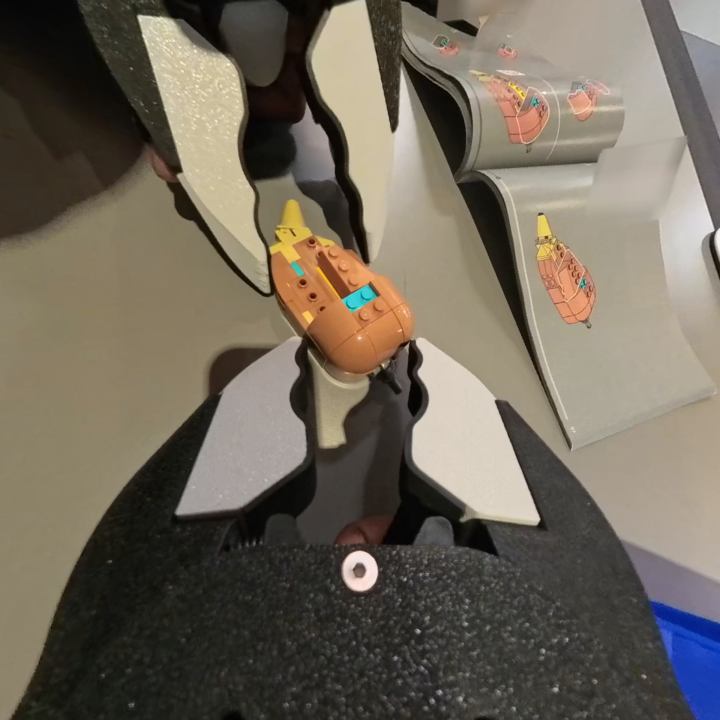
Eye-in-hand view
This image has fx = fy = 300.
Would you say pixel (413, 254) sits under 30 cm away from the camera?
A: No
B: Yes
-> B
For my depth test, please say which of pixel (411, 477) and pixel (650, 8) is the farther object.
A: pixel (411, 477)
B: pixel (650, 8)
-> B
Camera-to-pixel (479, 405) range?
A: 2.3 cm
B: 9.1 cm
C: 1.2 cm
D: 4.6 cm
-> B
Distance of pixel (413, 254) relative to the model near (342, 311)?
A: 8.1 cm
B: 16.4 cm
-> A
